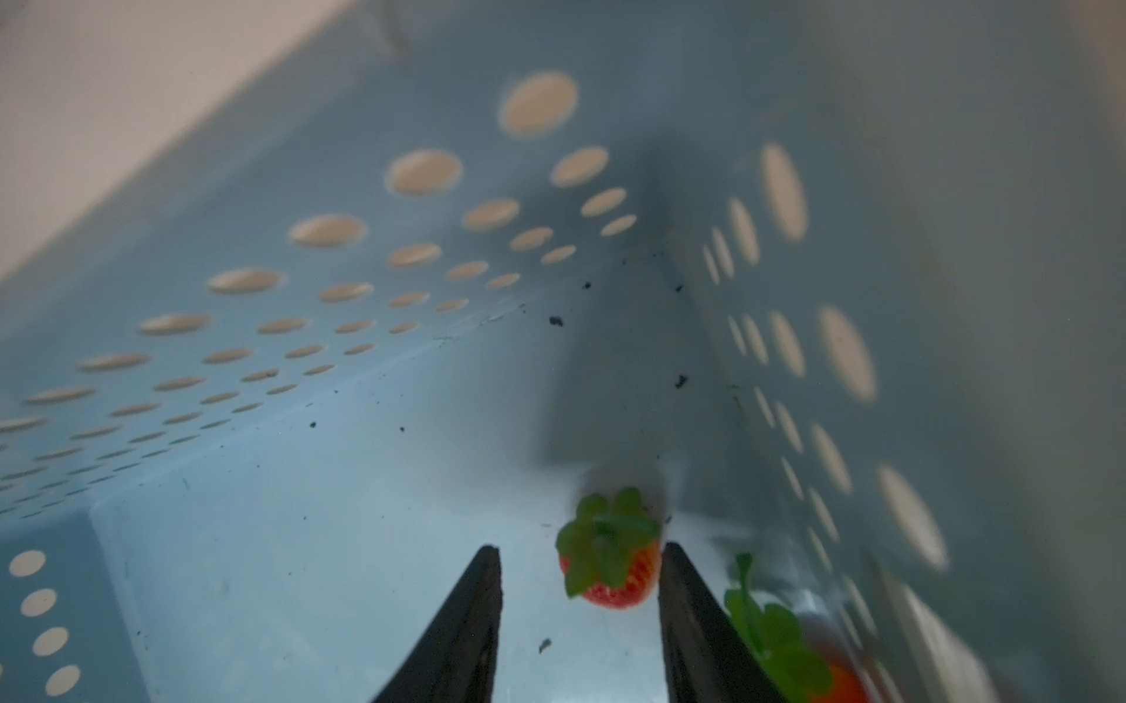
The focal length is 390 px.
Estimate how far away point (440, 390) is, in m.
0.124
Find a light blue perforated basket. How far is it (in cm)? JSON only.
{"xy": [260, 481], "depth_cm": 14.6}
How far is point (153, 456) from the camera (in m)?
0.133
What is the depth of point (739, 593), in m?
0.107
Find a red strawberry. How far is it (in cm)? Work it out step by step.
Pixel: (607, 543)
Edges: (559, 560), (659, 542)
Size in the image = sqrt((659 - 559)^2 + (560 - 542)^2) = 102 px
Real size: about 2.9 cm
Depth = focal length * real size / size in the image = 390 * 2.9 / 102 = 11.1 cm
